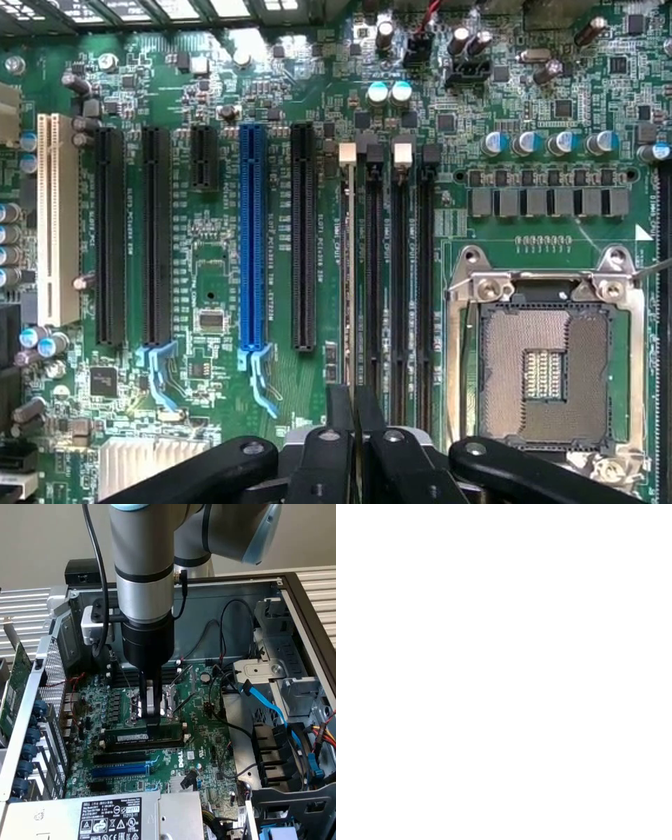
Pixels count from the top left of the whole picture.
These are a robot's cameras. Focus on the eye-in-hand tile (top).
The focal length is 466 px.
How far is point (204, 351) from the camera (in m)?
0.195
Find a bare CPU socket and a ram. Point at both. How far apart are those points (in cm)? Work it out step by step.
Bare CPU socket: pixel (545, 364), depth: about 18.3 cm
Ram: pixel (349, 256), depth: about 18.6 cm
Difference in the image plane: about 8.8 cm
Depth difference = 18.6 - 18.3 = 0.3 cm
Total distance = sqrt(difference in the image plane^2 + depth difference^2) = sqrt(8.8^2 + 0.3^2) = 8.8 cm
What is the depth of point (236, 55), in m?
0.193
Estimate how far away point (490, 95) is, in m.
0.186
